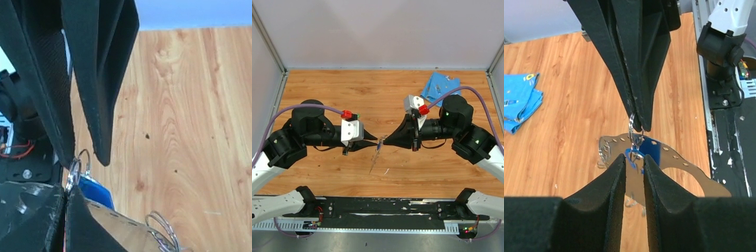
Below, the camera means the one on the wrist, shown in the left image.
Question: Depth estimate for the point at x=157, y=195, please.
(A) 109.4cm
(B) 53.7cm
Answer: B

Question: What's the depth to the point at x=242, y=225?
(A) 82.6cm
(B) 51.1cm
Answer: B

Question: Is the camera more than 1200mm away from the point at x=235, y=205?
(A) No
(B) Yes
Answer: A

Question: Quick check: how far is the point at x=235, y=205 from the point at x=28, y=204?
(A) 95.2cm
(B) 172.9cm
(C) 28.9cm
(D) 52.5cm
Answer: C

